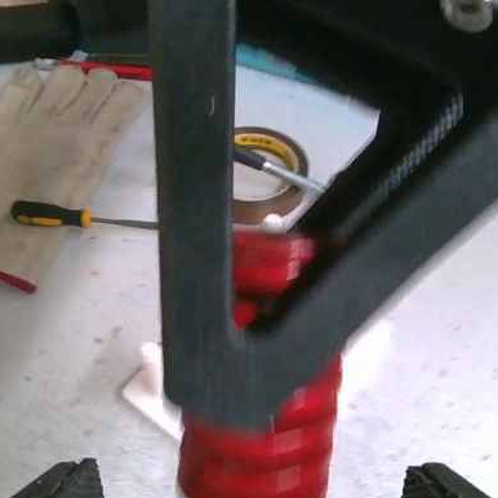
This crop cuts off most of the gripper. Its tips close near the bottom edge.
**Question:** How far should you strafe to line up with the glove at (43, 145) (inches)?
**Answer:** Roughly 7.7 in to the left.

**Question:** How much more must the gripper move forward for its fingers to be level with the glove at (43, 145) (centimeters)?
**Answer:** 40.3 cm or so.

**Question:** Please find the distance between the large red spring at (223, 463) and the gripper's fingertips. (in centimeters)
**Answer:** My estimate: 1.4 cm.

